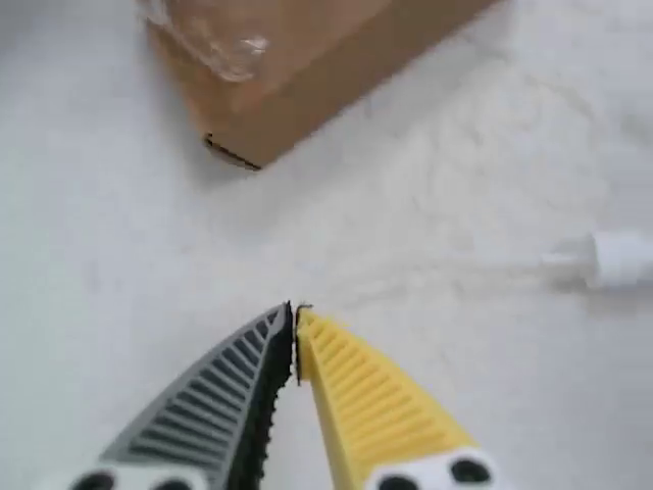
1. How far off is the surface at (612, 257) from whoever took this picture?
8 in
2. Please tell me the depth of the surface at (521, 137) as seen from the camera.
9 in
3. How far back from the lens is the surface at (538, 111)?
9 in
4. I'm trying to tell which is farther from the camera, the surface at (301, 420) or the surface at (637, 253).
the surface at (301, 420)
